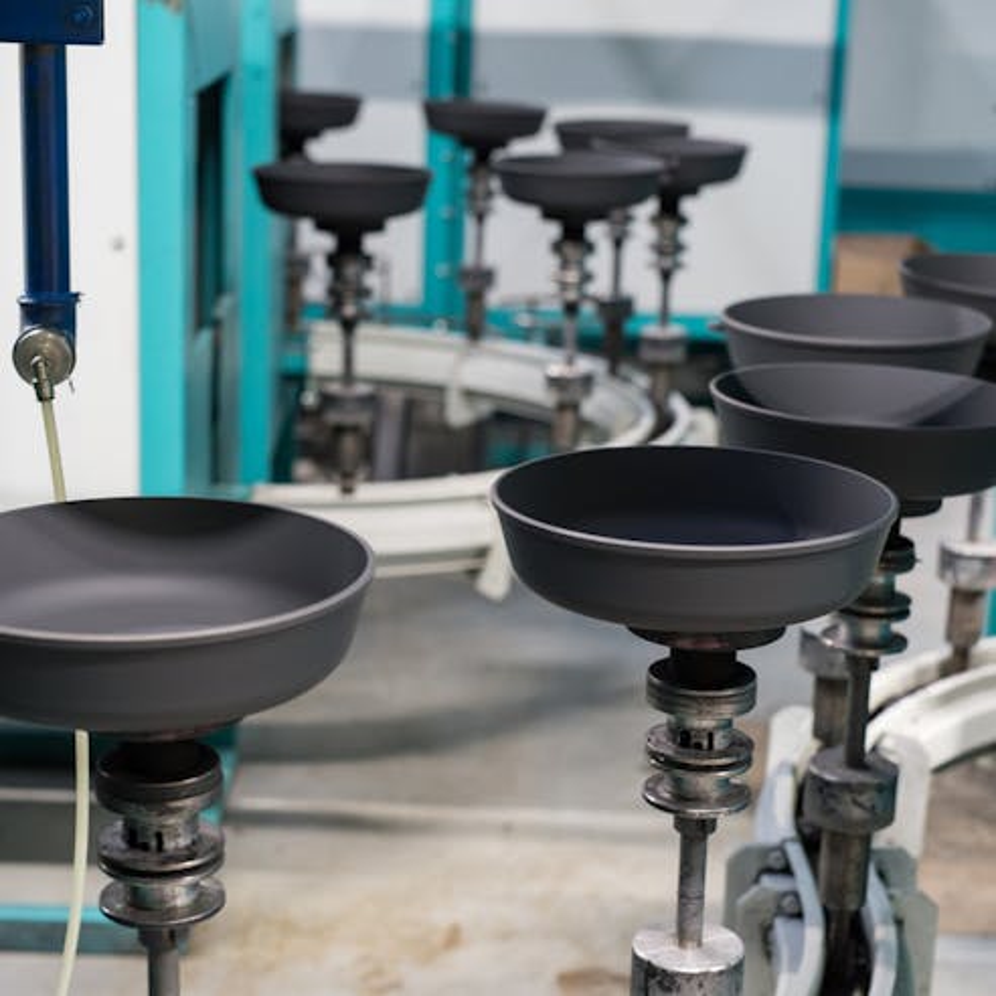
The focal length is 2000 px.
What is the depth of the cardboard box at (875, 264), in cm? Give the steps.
Endpoints: (835, 249), (929, 250)
True span: about 22.9 cm
Span in pixels = sqrt((929 - 835)^2 + (250 - 249)^2) = 94 px
Distance from the camera = focal length * true span / span in pixels = 2000 * 22.9 / 94 = 487.2 cm
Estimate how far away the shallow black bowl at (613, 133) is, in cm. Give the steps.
Endpoints: (556, 136), (688, 128)
True span: about 24.2 cm
Span in pixels = sqrt((688 - 556)^2 + (136 - 128)^2) = 132 px
Distance from the camera = focal length * true span / span in pixels = 2000 * 24.2 / 132 = 366.7 cm
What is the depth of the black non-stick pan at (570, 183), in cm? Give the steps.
Endpoints: (500, 188), (658, 188)
True span: about 23.6 cm
Span in pixels = 658 - 500 = 158 px
Distance from the camera = focal length * true span / span in pixels = 2000 * 23.6 / 158 = 298.7 cm
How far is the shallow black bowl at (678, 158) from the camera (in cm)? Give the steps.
Endpoints: (606, 150), (744, 144)
True span: about 23.4 cm
Span in pixels = sqrt((744 - 606)^2 + (150 - 144)^2) = 138 px
Distance from the camera = focal length * true span / span in pixels = 2000 * 23.4 / 138 = 339.1 cm
